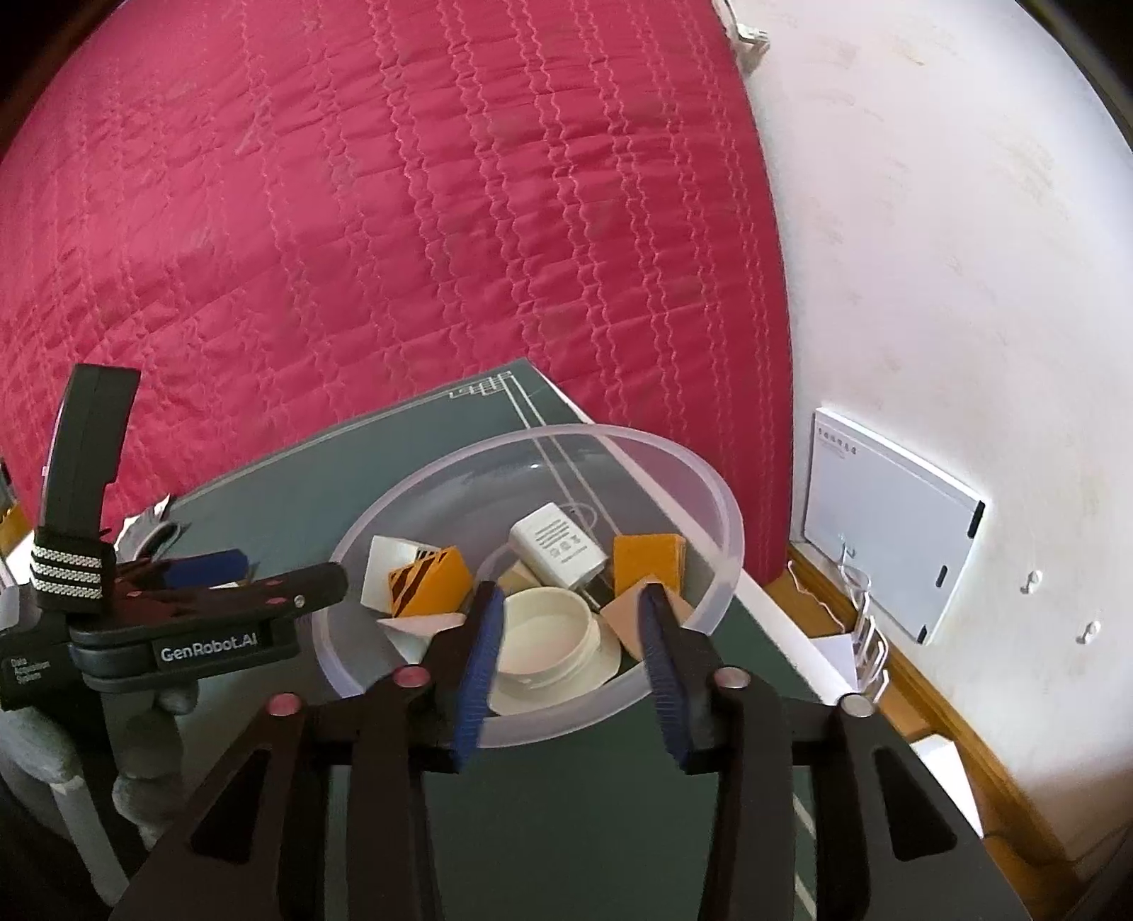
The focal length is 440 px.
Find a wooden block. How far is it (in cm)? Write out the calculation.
Position in the image: (639, 555)
Edge pixels: (612, 564), (683, 564)
Apparent size = 683 − 612 = 71 px
True size ≈ 3.3 cm
Distance = focal length × true size / apparent size = 440 × 3.3 / 71 = 20.5 cm
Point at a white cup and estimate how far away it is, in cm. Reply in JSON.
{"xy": [552, 635], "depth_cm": 17.2}
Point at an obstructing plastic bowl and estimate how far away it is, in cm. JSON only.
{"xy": [619, 481], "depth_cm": 29.6}
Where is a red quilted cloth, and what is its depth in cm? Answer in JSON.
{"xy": [304, 212], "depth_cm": 43.3}
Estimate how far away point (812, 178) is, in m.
0.51
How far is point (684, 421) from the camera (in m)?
0.73
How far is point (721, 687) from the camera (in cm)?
6.7
